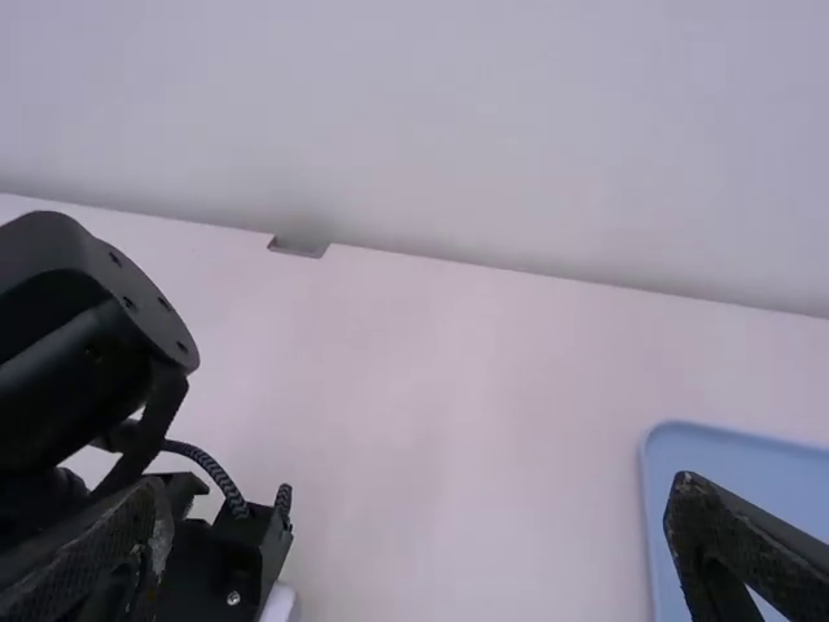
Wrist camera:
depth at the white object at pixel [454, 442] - 38.5 centimeters
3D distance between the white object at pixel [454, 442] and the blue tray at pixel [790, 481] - 24.4 centimeters
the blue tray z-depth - 36.3 centimeters
